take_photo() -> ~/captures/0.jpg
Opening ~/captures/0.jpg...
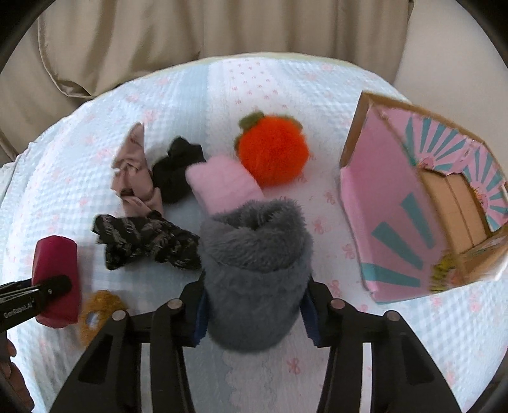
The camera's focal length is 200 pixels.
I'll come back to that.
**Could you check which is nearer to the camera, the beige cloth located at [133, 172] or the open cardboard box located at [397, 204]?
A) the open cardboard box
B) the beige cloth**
A

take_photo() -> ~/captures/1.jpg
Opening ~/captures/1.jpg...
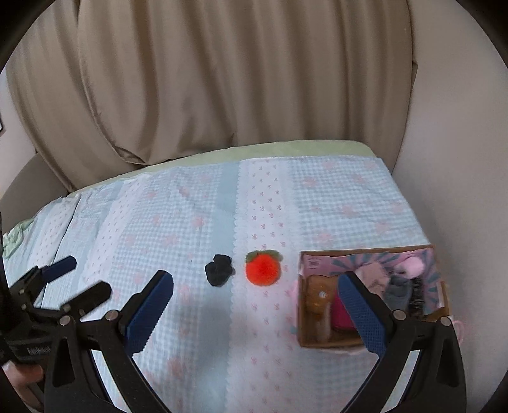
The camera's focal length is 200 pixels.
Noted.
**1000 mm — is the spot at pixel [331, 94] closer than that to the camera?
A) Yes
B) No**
A

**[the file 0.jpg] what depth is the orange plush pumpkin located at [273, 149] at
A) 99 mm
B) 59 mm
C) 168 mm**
C

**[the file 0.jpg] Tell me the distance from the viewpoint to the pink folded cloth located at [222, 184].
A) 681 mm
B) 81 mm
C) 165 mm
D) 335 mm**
C

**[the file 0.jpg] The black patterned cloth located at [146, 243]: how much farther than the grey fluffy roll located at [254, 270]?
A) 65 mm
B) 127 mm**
A

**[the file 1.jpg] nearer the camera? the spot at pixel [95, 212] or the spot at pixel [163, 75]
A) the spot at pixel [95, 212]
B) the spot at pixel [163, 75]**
B

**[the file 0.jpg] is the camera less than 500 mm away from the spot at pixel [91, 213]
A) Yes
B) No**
A

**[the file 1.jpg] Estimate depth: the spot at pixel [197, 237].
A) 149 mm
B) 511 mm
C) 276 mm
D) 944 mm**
B

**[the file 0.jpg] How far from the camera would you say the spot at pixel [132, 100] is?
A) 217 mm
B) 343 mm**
B

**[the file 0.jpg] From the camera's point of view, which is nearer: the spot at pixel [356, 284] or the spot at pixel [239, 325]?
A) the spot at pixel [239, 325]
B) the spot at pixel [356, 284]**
A

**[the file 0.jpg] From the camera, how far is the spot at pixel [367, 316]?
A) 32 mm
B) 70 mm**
B

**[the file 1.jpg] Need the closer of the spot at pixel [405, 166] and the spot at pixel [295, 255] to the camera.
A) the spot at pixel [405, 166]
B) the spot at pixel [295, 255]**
B

